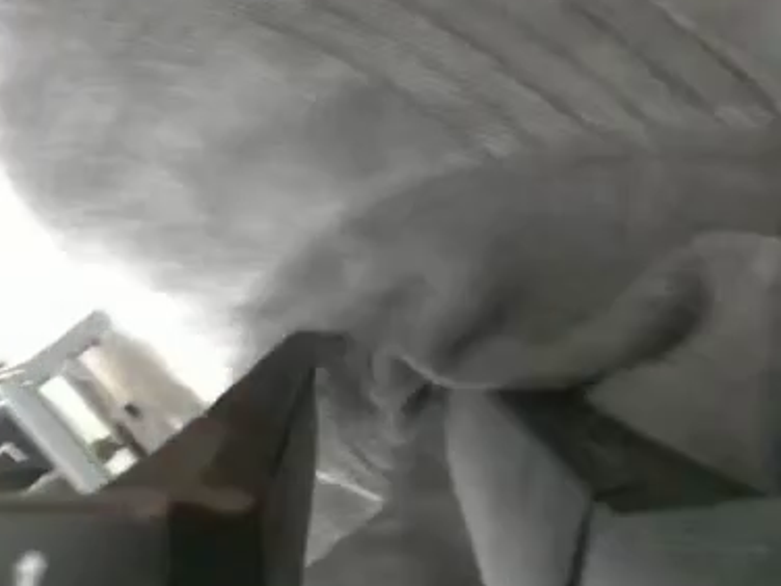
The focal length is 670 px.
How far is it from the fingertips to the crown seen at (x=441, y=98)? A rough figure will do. I estimate 2 inches.
